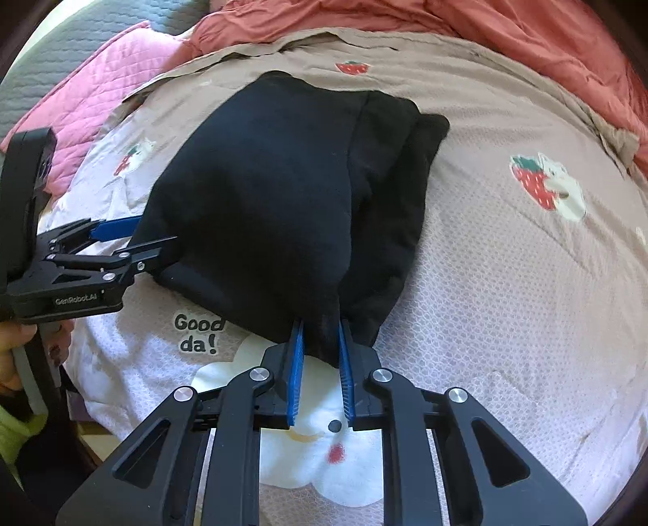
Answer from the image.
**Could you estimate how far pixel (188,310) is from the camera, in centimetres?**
From the lens, pixel (188,310) is about 16.3 cm away.

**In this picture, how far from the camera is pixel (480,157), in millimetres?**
The estimated depth of pixel (480,157) from the camera is 182 mm.

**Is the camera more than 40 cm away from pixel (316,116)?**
no

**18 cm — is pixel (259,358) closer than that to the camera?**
yes

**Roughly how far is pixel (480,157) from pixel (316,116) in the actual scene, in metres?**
The straight-line distance between pixel (480,157) and pixel (316,116) is 0.154 m.

